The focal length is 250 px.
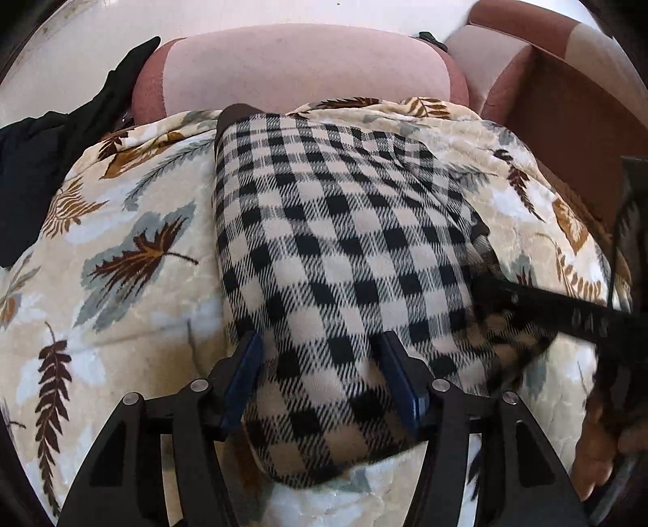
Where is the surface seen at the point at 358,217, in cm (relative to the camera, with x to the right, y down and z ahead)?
(2.2, -3.3, 15.3)

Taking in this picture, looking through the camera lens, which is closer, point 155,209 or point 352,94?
point 155,209

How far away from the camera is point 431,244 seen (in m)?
0.156

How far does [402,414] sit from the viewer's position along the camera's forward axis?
0.076 meters

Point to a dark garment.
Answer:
[53, 149]

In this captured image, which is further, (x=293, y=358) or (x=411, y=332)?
(x=411, y=332)

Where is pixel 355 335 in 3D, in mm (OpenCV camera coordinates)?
(15, 30, 115)

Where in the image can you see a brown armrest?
[567,106]

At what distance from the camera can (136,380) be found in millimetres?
131

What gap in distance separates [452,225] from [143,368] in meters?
0.258

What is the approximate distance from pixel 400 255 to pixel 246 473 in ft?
0.548

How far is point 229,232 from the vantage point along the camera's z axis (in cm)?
15.1

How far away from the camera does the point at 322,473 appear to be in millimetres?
84

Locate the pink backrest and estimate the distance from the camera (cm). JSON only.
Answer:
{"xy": [299, 65], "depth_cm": 36.7}

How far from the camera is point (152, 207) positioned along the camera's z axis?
0.241 meters

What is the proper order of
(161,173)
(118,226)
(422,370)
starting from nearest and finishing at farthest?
1. (422,370)
2. (118,226)
3. (161,173)

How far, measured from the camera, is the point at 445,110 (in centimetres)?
42.7

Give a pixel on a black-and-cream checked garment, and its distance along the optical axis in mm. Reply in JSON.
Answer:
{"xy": [324, 259], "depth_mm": 132}

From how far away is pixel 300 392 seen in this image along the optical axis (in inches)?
3.93

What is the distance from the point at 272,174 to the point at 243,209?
3.6 centimetres

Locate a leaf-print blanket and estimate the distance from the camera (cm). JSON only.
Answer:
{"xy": [134, 259], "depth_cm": 19.4}

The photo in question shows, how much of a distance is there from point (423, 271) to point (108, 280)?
274mm
